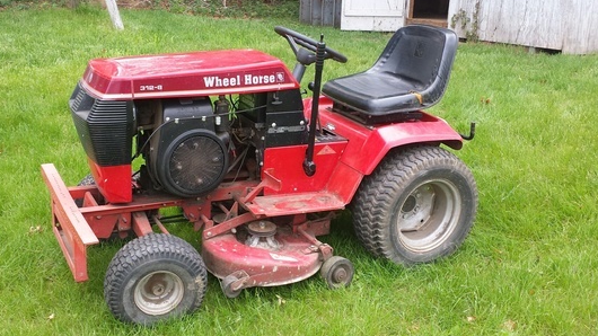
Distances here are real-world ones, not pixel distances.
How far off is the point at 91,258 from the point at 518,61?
717cm

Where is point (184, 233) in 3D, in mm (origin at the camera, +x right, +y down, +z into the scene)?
(-701, 404, 4195)

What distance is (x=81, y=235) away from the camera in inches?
120

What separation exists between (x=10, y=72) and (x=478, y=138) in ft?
16.6

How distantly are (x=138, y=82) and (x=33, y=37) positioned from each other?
263 inches

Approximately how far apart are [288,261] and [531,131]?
3.32 m

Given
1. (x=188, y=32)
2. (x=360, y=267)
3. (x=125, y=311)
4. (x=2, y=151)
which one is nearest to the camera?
(x=125, y=311)

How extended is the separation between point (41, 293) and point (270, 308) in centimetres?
120

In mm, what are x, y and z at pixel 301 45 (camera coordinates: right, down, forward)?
(15, -681, 3824)

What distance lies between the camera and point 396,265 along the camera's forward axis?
3864 millimetres

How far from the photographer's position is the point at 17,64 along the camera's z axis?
7813 mm

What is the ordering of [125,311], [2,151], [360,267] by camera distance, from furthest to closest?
[2,151]
[360,267]
[125,311]

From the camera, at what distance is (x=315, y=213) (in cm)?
399

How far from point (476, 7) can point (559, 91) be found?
446cm

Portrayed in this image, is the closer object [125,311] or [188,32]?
[125,311]

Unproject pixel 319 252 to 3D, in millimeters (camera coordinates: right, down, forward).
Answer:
(110, 445, 3652)

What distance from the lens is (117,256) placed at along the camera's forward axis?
10.5ft

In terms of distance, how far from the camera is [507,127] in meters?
6.12

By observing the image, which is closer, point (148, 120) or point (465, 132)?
point (148, 120)

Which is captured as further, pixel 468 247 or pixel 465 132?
pixel 465 132

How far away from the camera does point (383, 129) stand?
3.82 metres

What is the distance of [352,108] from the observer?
402 cm

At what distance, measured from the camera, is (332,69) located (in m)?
8.05
